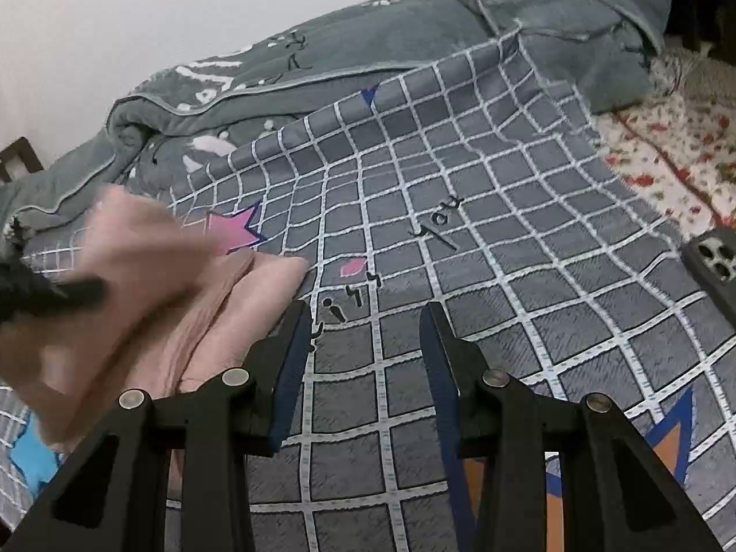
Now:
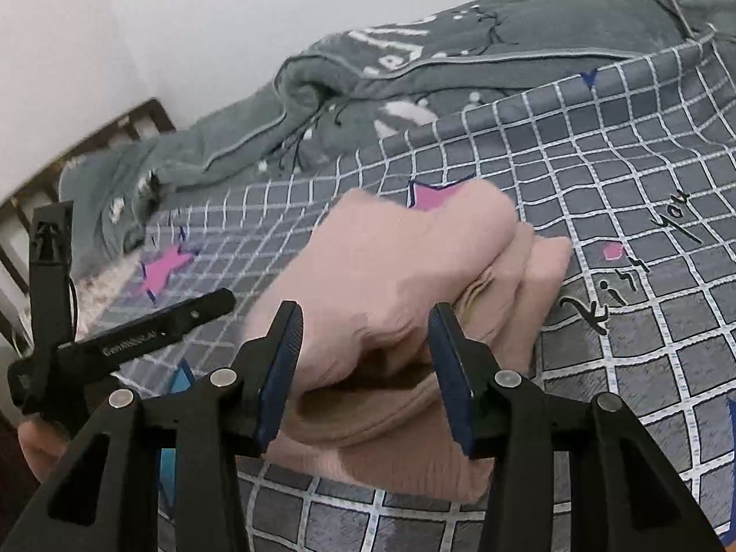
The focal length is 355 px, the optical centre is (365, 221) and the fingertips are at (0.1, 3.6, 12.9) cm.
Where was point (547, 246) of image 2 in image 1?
[268, 268]
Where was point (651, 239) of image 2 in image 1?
[400, 251]
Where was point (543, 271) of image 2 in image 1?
[256, 292]
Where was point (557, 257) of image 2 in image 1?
[274, 278]
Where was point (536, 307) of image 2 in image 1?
[242, 328]
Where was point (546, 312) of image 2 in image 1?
[264, 331]
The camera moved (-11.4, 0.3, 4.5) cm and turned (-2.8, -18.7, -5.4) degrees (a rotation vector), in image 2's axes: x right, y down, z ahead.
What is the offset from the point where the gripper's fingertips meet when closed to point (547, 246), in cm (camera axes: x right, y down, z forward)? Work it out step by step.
In image 1: (268, 268)
Lens distortion: too large to triangulate
Depth ≈ 22.2 cm
Right of the camera ≈ 12.5 cm
Down from the camera ≈ 1.7 cm
From the fingertips = (right, down, depth) − fingertips = (12.5, 1.7, 22.2) − (0.1, 3.6, 12.9) = (12.4, -1.9, 9.3) cm
Is that point where the fingertips would close? no
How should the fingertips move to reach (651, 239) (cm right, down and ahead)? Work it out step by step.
In image 1: (400, 251)
Lens distortion: too large to triangulate
Depth ≈ 21.2 cm
Right of the camera ≈ 22.5 cm
Down from the camera ≈ 1.4 cm
From the fingertips = (right, down, depth) − fingertips = (22.5, 1.4, 21.2) − (0.1, 3.6, 12.9) = (22.4, -2.2, 8.3) cm
Is that point where the fingertips would close? no
